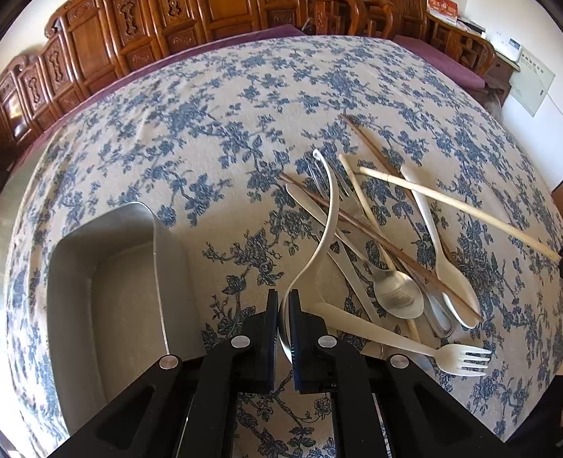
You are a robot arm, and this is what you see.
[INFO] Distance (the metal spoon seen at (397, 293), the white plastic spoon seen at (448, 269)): 5.6 cm
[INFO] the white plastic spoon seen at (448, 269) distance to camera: 14.9 cm
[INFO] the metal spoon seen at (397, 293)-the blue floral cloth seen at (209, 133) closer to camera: the metal spoon
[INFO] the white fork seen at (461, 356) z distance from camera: 10.7 cm
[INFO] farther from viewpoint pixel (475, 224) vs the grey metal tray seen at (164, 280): pixel (475, 224)
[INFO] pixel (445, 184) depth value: 19.6 cm
